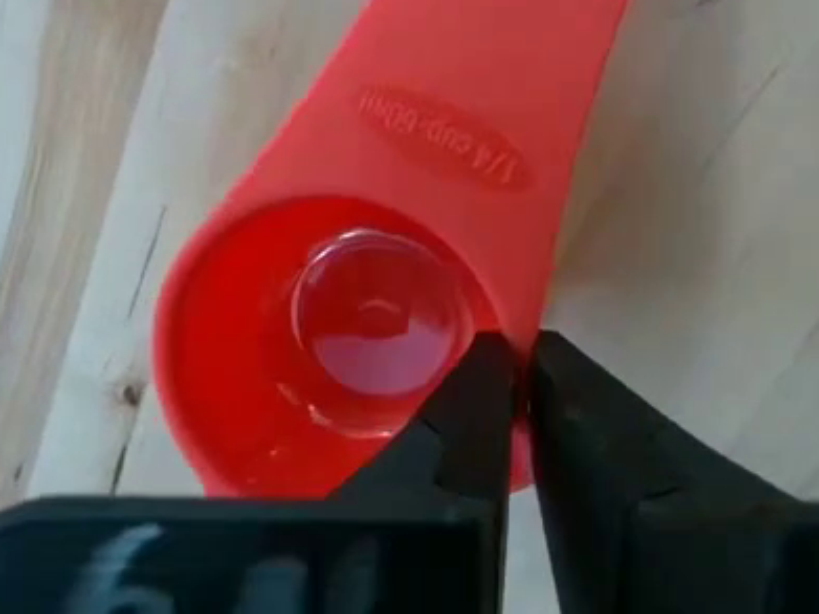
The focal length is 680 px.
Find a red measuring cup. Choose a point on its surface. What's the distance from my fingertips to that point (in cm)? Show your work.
Where the fingertips would meet: pixel (526, 365), depth ≈ 11.0 cm
Red measuring cup: pixel (367, 252), depth ≈ 12.2 cm
Ahead = object depth − fingertip depth = 12.2 − 11.0 = 1.2 cm
Right of the fingertips ≈ -2.7 cm
Down from the fingertips ≈ -1.8 cm
Straight-line distance = √(ahead² + right² + down²) = √(1.2² + (-2.7)² + (-1.8)²) = 3.5 cm
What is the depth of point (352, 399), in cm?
12.6
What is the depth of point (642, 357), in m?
0.13
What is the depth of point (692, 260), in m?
0.12
